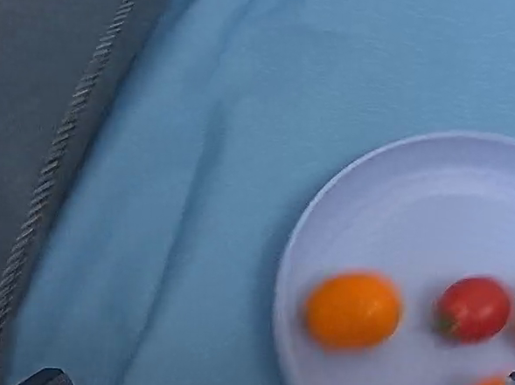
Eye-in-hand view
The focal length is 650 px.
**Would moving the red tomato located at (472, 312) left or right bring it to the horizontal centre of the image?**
left

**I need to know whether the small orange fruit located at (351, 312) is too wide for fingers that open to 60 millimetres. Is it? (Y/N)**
N

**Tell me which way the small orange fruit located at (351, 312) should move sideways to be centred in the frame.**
left

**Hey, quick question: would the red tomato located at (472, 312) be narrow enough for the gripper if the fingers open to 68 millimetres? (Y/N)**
Y

